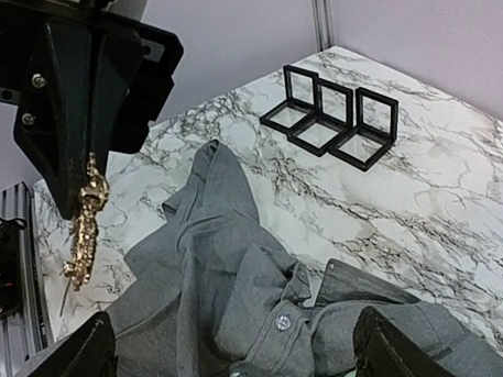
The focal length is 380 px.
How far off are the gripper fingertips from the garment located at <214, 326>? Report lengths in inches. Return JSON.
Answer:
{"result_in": 9.8}
